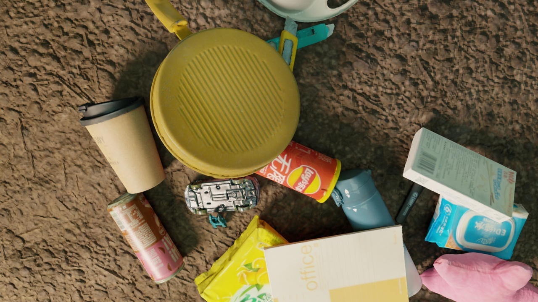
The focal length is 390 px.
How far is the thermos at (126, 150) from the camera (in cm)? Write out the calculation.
Opposite edges: (108, 101), (134, 193)
Real size across the view ≈ 14.2 cm
Apparent size = √((134 − 108)² + (193 − 101)²) = 96 px
Depth = focal length × real size / apparent size = 390 × 14.2 / 96 = 57.7 cm
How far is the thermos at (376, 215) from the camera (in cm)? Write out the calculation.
Opposite edges: (350, 169), (410, 297)
Real size across the view ≈ 22.3 cm
Apparent size = √((410 − 350)² + (297 − 169)²) = 141 px
Depth = focal length × real size / apparent size = 390 × 22.3 / 141 = 61.7 cm
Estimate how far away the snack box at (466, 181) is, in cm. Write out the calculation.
Opposite edges: (409, 151), (513, 201)
Real size across the view ≈ 17.1 cm
Apparent size = √((513 − 409)² + (201 − 151)²) = 115 px
Depth = focal length × real size / apparent size = 390 × 17.1 / 115 = 58.0 cm
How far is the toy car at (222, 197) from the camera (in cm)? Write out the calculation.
Opposite edges: (184, 198), (259, 192)
Real size across the view ≈ 11.8 cm
Apparent size = √((259 − 184)² + (198 − 192)²) = 75 px
Depth = focal length × real size / apparent size = 390 × 11.8 / 75 = 61.4 cm
